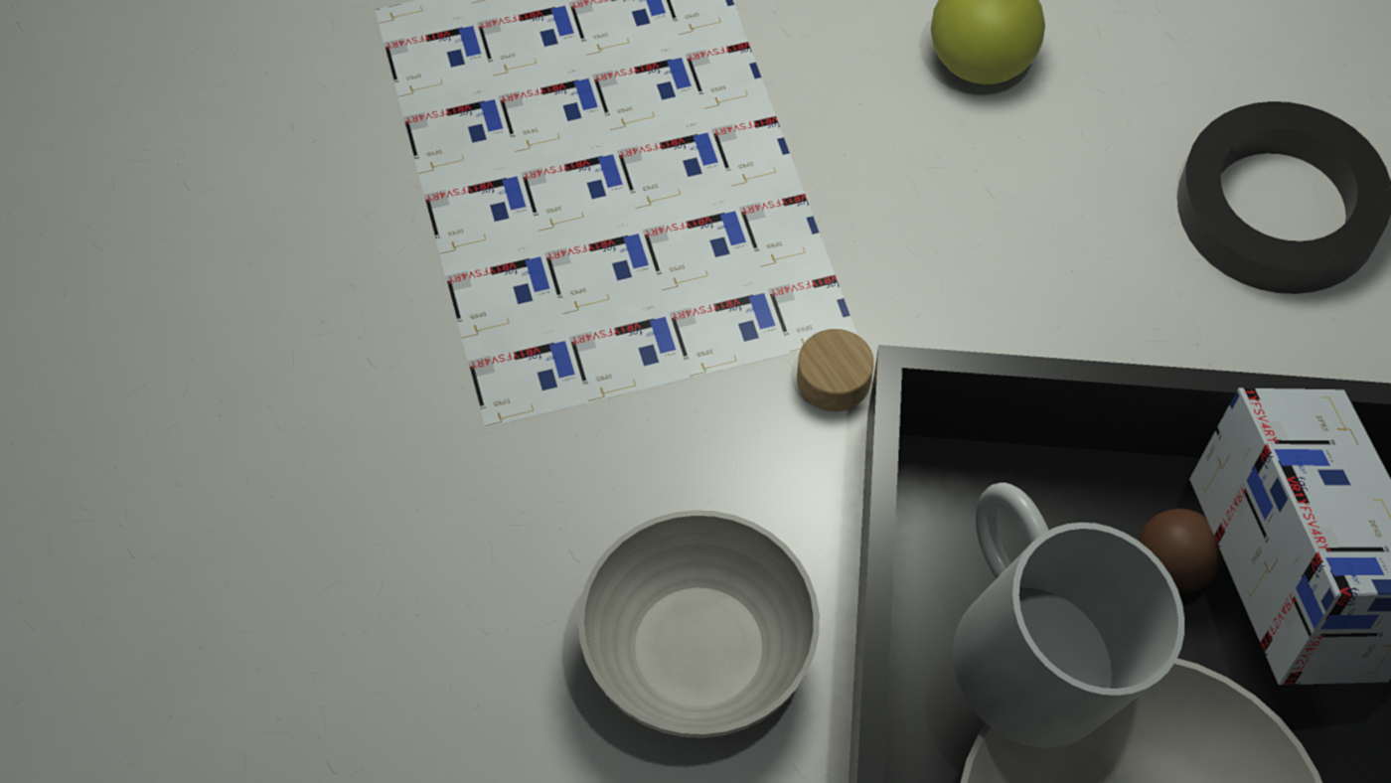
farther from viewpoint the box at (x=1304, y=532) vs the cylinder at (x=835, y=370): the cylinder
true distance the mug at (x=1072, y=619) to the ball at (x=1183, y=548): 3 inches
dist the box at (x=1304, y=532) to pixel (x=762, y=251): 14 inches
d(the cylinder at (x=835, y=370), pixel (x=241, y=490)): 13 inches
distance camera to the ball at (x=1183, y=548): 40 inches
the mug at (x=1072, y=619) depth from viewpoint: 39 inches
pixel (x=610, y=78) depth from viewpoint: 48 inches
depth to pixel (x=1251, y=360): 44 inches
